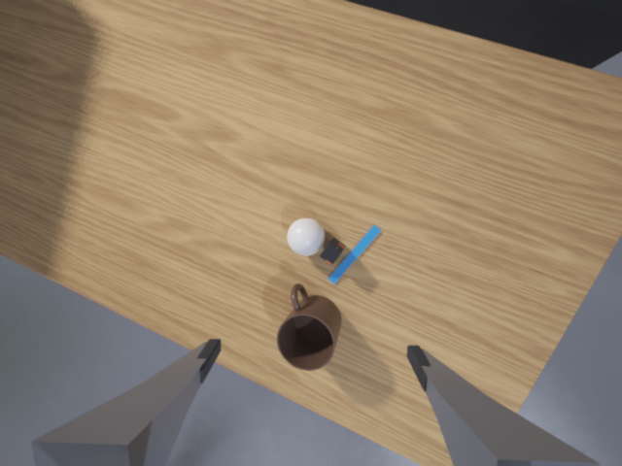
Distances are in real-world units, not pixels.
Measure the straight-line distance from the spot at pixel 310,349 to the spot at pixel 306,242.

0.18m.

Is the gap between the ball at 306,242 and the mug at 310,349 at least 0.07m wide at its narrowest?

Nope.

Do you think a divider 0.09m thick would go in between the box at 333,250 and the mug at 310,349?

Nope.

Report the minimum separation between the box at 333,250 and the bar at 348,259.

0.01m.

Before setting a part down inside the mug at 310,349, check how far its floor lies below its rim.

0.08m.

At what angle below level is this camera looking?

76°.

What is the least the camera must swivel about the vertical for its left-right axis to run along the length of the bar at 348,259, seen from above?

51°.

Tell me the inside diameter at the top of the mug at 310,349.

0.08m.

